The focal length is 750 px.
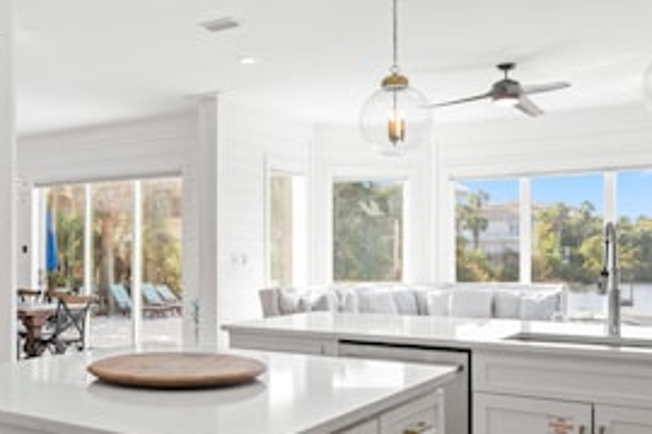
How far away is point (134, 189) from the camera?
27.3 ft

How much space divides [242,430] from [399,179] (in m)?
7.64

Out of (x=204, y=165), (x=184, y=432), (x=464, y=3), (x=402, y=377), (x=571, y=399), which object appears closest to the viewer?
(x=184, y=432)

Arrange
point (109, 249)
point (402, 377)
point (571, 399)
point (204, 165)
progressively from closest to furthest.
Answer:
1. point (402, 377)
2. point (571, 399)
3. point (204, 165)
4. point (109, 249)

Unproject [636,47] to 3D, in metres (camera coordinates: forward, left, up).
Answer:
(6.03, -2.19, 1.22)

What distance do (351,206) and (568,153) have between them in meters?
2.30

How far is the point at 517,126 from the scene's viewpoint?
28.2 ft

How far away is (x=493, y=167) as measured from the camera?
866 centimetres

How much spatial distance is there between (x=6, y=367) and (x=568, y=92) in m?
6.46

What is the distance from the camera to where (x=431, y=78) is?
6.73m

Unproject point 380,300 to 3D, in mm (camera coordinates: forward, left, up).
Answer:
(7700, -498, -846)

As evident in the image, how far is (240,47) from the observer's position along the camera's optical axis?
5580mm

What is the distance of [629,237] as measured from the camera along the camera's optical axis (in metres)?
8.19

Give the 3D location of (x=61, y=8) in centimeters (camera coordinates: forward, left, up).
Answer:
(450, 164, 129)

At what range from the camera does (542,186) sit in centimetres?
859

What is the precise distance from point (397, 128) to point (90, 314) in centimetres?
513

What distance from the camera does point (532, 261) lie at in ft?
28.0

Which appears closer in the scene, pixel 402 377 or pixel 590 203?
pixel 402 377

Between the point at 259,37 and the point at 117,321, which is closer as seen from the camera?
the point at 259,37

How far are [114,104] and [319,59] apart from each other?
7.74 ft

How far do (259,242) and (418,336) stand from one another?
4726 mm

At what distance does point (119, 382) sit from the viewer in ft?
5.63

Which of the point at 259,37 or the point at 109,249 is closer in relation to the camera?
the point at 259,37
